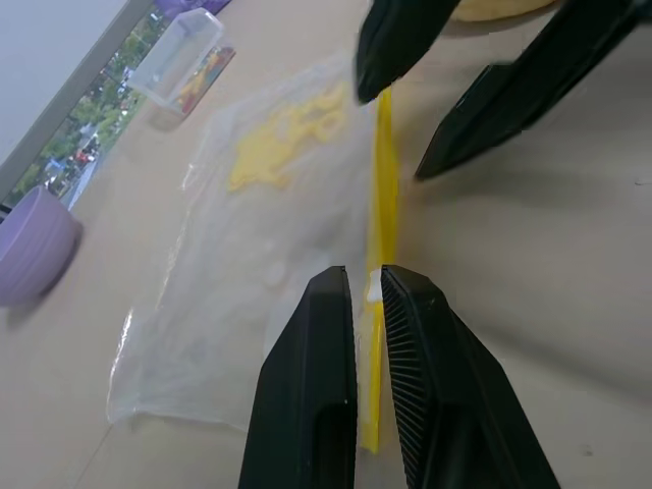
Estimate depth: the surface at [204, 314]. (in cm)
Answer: Roughly 18.8 cm.
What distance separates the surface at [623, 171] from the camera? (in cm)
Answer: Its depth is about 10.8 cm.
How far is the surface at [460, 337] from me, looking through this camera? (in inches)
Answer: 2.7 in or so.
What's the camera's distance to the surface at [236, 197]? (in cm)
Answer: 22.5 cm.
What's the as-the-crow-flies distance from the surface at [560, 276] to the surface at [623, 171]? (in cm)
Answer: roughly 3.4 cm
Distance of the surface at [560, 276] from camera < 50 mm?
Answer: no
